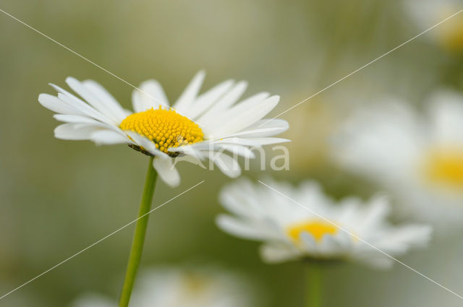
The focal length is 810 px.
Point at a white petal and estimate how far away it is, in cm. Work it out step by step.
Pixel: (242, 117)
Endpoints: (207, 133), (279, 99)
Size in pixels = sqrt((279 - 207)^2 + (133 - 99)^2) = 80 px
True size ≈ 1.6 cm
Depth = focal length * true size / size in pixels = 810 * 1.6 / 80 = 16.2 cm
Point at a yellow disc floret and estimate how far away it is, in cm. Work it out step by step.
Pixel: (163, 128)
Endpoints: (122, 120), (203, 136)
Size in pixels = sqrt((203 - 122)^2 + (136 - 120)^2) = 83 px
True size ≈ 1.6 cm
Depth = focal length * true size / size in pixels = 810 * 1.6 / 83 = 15.6 cm
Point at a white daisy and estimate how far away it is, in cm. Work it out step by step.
Pixel: (171, 123)
Endpoints: (38, 100), (283, 130)
Size in pixels = sqrt((283 - 38)^2 + (130 - 100)^2) = 247 px
True size ≈ 4.8 cm
Depth = focal length * true size / size in pixels = 810 * 4.8 / 247 = 15.7 cm
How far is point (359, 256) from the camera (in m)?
0.188
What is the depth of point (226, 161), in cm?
14.5
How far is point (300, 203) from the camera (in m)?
0.232
